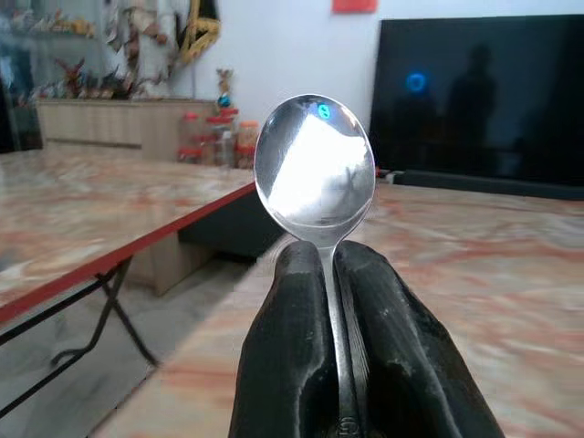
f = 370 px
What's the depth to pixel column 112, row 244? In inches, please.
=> 20.4 in
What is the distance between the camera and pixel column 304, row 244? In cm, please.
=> 9.7 cm
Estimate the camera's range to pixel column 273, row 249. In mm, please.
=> 508 mm
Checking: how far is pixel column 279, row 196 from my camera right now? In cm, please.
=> 12.0 cm
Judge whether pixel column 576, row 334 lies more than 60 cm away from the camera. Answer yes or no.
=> no
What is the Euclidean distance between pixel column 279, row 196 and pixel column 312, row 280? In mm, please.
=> 49 mm
